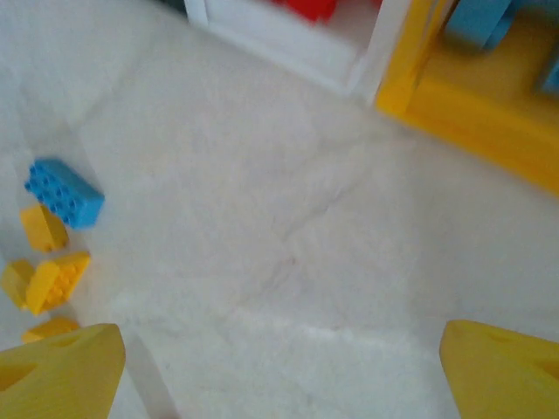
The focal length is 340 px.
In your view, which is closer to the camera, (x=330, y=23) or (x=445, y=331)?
(x=445, y=331)

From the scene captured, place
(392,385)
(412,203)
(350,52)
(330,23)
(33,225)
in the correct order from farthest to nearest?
(33,225) > (392,385) > (412,203) > (330,23) > (350,52)

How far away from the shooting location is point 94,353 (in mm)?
81

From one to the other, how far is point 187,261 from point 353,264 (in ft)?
0.423

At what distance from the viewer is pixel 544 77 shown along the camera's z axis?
0.508 ft

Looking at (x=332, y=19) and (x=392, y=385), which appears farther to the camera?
(x=392, y=385)

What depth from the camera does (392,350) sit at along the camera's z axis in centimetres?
22.4

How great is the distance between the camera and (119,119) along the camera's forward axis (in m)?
0.271

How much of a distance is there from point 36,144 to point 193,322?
8.48 inches

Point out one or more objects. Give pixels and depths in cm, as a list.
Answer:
- white bin [279, 44]: 18.0 cm
- orange bin [476, 122]: 15.1 cm

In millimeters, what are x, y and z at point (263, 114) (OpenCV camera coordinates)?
(-8, -64, 228)

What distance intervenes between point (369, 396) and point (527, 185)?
0.166 meters

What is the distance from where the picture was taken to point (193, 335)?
0.919 feet

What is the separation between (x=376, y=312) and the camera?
0.733ft

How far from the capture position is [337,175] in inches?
8.57

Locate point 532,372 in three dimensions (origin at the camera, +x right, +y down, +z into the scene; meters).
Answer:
(0.048, 0.030, 0.063)

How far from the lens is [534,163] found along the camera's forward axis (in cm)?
15.0

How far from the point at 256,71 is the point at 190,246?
137mm
